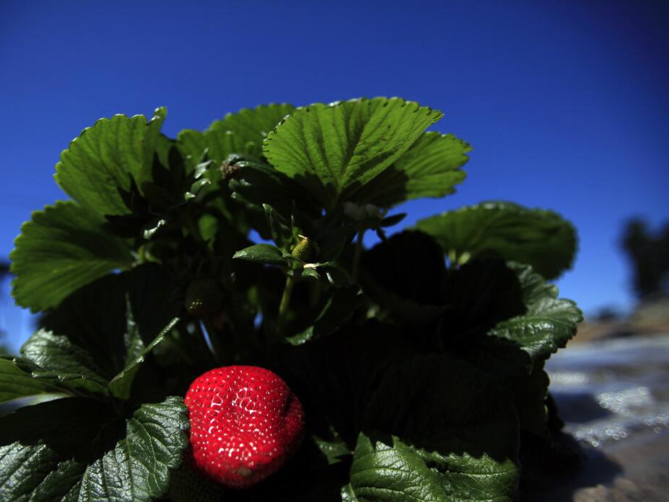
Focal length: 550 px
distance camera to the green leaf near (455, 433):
190mm
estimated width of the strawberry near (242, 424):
38mm
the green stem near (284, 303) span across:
3mm
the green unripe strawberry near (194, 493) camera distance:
191mm
